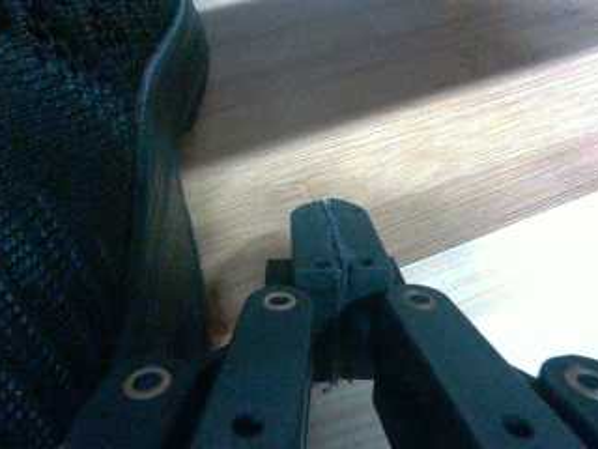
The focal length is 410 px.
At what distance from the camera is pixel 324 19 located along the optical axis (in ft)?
0.610

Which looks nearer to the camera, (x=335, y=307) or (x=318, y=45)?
(x=335, y=307)

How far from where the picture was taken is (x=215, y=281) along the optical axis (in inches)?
4.47

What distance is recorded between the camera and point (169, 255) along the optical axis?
8.4 centimetres

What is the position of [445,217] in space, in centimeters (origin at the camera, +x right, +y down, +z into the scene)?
(4.5, -0.2, 12.6)

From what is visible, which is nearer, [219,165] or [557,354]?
[557,354]

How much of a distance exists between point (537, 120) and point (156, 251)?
0.464ft

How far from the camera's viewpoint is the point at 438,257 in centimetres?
11.9

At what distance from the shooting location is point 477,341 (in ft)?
0.200

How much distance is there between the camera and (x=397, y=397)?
68mm

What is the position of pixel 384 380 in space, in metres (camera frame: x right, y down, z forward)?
(0.015, 0.028, 0.074)

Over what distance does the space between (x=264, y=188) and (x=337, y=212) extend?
45 millimetres

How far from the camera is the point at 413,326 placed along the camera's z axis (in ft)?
0.210

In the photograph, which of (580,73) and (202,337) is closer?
(202,337)

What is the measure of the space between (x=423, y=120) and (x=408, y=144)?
14 millimetres

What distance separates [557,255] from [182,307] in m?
0.107

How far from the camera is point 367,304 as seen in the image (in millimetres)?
78
